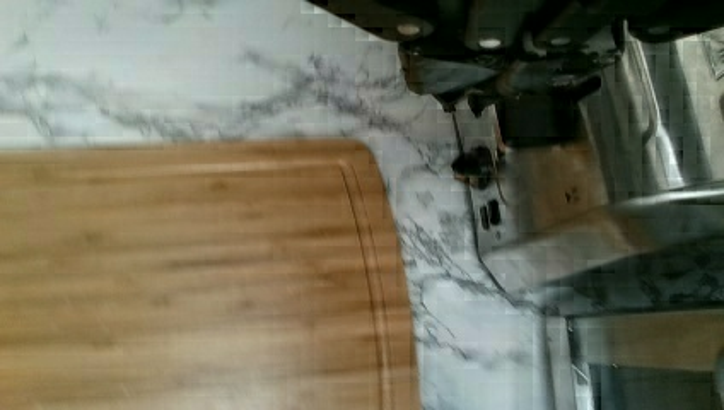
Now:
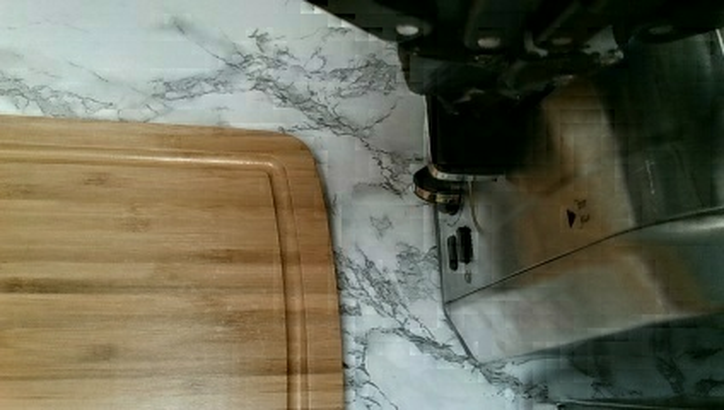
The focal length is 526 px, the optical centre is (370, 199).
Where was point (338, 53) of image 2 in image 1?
[378, 68]
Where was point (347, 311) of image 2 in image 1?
[406, 265]
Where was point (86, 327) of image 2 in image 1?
[230, 291]
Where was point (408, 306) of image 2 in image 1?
[451, 257]
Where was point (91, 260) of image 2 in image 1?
[225, 244]
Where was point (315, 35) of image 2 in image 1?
[358, 54]
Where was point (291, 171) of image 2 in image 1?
[356, 166]
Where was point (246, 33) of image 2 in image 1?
[305, 58]
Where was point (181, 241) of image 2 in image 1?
[286, 225]
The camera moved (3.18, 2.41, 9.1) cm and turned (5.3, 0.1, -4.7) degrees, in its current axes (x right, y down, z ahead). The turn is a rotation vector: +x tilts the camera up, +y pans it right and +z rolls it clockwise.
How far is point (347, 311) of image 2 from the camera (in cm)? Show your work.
Match in image 1: (406, 265)
Lens distortion: small
With the camera's turn undone = (406, 265) rotated by (-5.3, -0.1, 4.7) degrees = (398, 318)
Disparity in x = 398 - 347 = 51 px
Pixels from centre = 398 - 370 = 28 px
Depth = (focal length * move right - pixels from centre * move ahead) / disparity = (526 * 3.18 - 28 * 9.1) / 51 = (1672.68 - 254.8) / 51 = 1417.88 / 51 = 27.8 cm
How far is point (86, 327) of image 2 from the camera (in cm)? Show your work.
Match in image 1: (230, 291)
Lens distortion: small
With the camera's turn undone = (230, 291) rotated by (-5.3, -0.1, 4.7) degrees = (217, 330)
Disparity in x = 217 - 86 = 131 px
Pixels from centre = 217 - 370 = -153 px
Depth = (focal length * move right - pixels from centre * move ahead) / disparity = (526 * 3.18 - (-153) * 9.1) / 131 = (1672.68 - (-1392.3)) / 131 = 3064.98 / 131 = 23.4 cm
